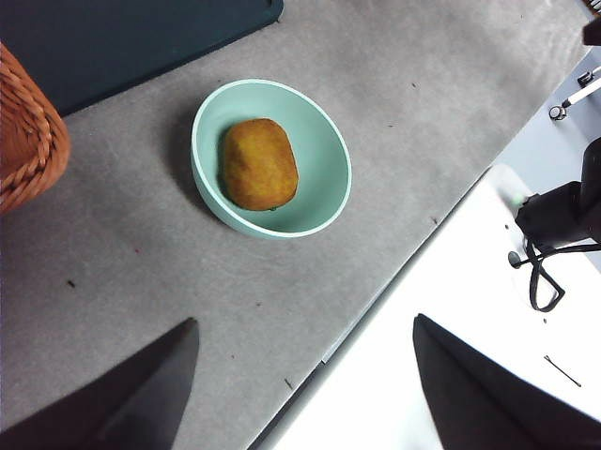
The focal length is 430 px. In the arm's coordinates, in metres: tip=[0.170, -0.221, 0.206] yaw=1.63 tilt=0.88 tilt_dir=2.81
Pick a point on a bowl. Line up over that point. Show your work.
Bowl: at (240, 100)
Going straight down, the gripper lands at: (190, 382)
Error right in the image ≈ 0.007 m
Error up in the image ≈ 0.195 m
Image right, in the arm's axes = (cos(yaw), sin(yaw)) = (cos(1.63), sin(1.63)) = (-0.059, 0.998)
Image up, in the arm's axes = (-sin(yaw), cos(yaw)) = (-0.998, -0.059)
Move = error right * image right + error up * image up = 0.007 * (-0.059, 0.998) + 0.195 * (-0.998, -0.059) = (-0.195, -0.005) m
Goal = tip + move = (0.170, -0.221) + (-0.195, -0.005) = (-0.025, -0.226) m
Length of the move = sqrt((-0.195)^2 + (-0.005)^2) = 0.195 m
Lined up before the move (within 0.02 m)? 0.195 >= 0.02, so no
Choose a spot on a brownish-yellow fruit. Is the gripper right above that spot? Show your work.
Brownish-yellow fruit: at (259, 172)
Going straight down, the gripper lands at: (190, 382)
Error right in the image ≈ 0.024 m
Error up in the image ≈ 0.135 m
Image right, in the arm's axes = (cos(yaw), sin(yaw)) = (cos(1.63), sin(1.63)) = (-0.059, 0.998)
Image up, in the arm's axes = (-sin(yaw), cos(yaw)) = (-0.998, -0.059)
Move = error right * image right + error up * image up = 0.024 * (-0.059, 0.998) + 0.135 * (-0.998, -0.059) = (-0.136, 0.016) m
Goal = tip + move = (0.170, -0.221) + (-0.136, 0.016) = (0.034, -0.205) m
Length of the move = sqrt((-0.136)^2 + 0.016^2) = 0.137 m
Lined up (within 0.02 m)? 0.137 >= 0.02, so no
